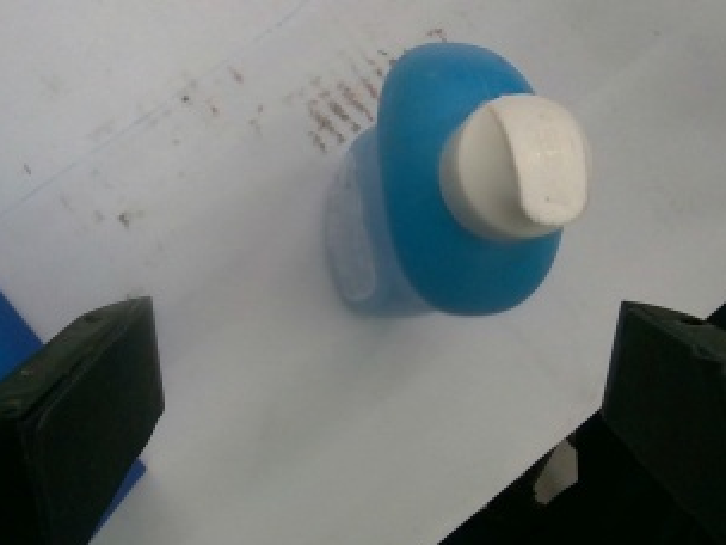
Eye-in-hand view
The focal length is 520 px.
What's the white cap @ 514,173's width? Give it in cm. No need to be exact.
approx. 3 centimetres
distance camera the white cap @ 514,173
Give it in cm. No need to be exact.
approx. 11 centimetres
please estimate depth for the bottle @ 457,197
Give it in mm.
approx. 120 millimetres
